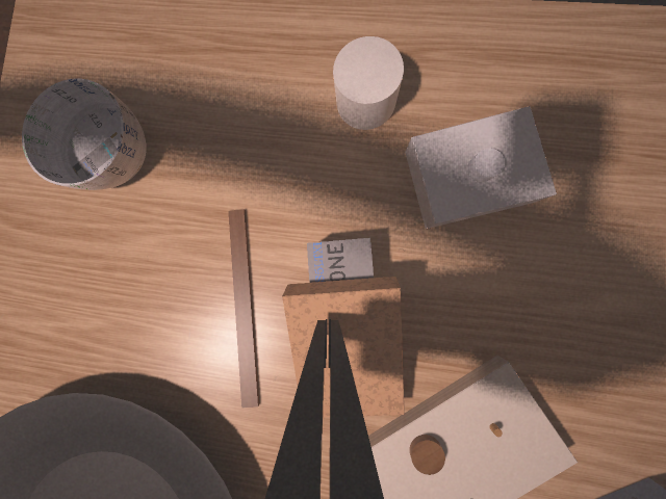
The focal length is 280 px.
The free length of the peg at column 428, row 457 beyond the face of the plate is 0.006 meters.
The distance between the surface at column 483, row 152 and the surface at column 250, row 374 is 0.216 meters.
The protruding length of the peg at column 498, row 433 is 0.006 meters.
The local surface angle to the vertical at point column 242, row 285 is 90 degrees.
